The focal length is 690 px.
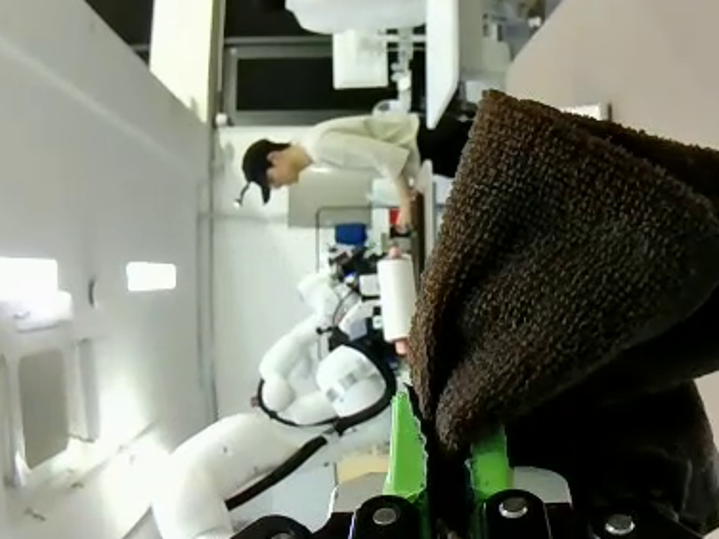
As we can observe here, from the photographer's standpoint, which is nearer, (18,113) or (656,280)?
(656,280)

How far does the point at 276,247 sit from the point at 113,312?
213.0cm

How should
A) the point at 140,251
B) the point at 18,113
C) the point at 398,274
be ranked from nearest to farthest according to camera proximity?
1. the point at 398,274
2. the point at 18,113
3. the point at 140,251

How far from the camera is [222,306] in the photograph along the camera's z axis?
583.1 cm

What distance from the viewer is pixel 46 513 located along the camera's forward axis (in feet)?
9.610

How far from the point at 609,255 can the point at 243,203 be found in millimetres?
5898

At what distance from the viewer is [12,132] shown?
2.788 meters

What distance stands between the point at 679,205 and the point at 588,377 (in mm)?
38

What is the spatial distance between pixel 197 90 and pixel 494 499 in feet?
19.124

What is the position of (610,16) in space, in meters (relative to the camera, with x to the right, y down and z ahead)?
(0.251, -0.255, 0.641)

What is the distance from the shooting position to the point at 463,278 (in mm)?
129

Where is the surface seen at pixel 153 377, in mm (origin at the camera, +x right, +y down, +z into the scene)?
(-1390, 734, 4558)

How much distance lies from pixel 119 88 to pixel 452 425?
4294mm

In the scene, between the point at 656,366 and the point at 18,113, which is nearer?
the point at 656,366

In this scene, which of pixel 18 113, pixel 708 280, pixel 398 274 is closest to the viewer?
pixel 708 280

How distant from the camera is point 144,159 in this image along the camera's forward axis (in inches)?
174.89

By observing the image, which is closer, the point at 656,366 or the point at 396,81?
the point at 656,366

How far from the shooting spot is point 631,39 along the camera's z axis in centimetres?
59.5

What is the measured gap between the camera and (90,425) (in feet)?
11.550

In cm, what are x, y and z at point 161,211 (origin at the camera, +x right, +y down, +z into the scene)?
(-139.6, -39.6, 478.3)

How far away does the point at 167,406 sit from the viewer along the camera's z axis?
4.743m

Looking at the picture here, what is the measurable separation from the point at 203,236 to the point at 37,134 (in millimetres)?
2722

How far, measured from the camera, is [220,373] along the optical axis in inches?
227.94
